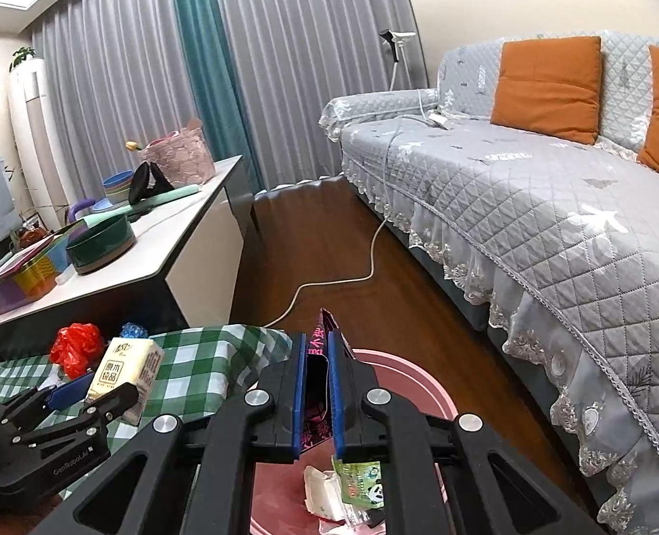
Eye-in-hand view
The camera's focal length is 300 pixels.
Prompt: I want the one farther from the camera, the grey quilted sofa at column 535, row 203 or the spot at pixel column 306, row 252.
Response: spot at pixel column 306, row 252

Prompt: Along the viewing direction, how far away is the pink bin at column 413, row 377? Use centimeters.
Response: 31.1

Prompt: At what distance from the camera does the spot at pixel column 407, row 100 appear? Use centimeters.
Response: 148.6

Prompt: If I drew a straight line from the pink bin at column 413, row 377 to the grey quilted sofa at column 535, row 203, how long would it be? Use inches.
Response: 11.5

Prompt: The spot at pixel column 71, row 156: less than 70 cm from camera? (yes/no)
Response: No

